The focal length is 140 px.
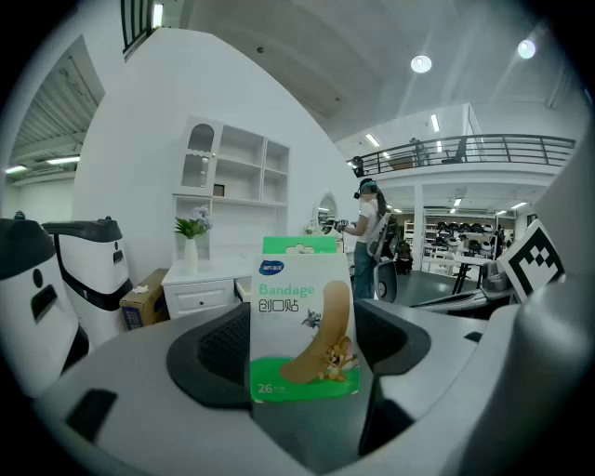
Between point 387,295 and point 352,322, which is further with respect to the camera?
point 387,295

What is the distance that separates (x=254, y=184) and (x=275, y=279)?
1.343 meters

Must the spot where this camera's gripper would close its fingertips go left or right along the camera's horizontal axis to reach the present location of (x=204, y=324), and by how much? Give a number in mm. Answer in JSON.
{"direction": "left", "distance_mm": 48}

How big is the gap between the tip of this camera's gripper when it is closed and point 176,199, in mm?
1134

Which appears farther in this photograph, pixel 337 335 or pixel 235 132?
pixel 235 132

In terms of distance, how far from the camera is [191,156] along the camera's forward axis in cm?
79.2

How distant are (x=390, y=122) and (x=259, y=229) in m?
5.285

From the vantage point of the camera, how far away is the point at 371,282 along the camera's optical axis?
130.3 centimetres

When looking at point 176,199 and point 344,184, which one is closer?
point 176,199

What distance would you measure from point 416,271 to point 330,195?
3.761 metres

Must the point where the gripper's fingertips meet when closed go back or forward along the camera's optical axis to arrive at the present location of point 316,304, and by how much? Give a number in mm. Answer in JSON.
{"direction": "back", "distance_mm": 31}

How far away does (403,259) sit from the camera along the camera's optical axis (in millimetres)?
3315

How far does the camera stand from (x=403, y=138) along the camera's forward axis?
347.3 cm

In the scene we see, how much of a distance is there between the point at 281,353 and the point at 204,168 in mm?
1197

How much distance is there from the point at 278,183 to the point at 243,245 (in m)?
0.758

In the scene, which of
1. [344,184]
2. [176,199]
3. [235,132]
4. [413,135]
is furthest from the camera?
[413,135]

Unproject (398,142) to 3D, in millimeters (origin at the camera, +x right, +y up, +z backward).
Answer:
(3404, 3207, -3659)

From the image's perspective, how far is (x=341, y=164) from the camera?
2306 millimetres

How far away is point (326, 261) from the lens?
0.092 metres

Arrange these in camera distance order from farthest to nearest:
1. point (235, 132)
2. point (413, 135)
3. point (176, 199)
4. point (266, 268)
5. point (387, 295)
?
point (413, 135) → point (387, 295) → point (235, 132) → point (176, 199) → point (266, 268)

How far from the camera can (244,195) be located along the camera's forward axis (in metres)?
1.310

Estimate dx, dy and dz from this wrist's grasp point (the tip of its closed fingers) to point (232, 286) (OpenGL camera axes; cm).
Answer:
(-38.7, -23.8, -63.9)

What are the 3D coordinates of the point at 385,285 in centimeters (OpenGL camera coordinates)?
(82.6, -46.7, -117.3)

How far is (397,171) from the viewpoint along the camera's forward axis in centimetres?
371.9

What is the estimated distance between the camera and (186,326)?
0.044 m

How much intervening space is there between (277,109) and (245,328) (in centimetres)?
212.6

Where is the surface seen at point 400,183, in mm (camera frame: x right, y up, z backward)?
(3225, 1686, -3732)
